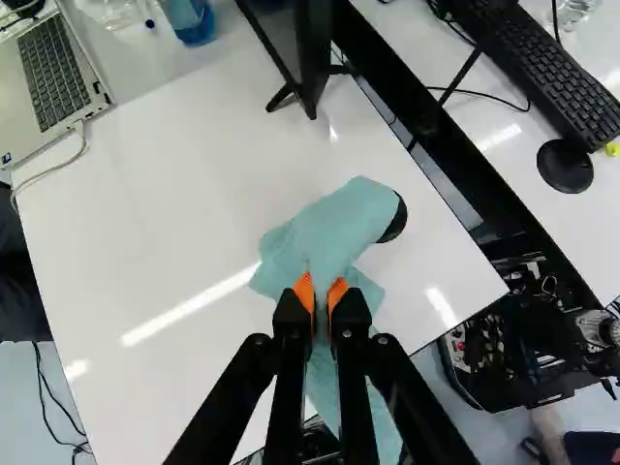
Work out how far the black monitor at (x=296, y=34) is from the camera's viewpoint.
Estimated at 0.224m.

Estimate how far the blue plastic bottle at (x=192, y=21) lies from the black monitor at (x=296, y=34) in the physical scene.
It's about 0.299m.

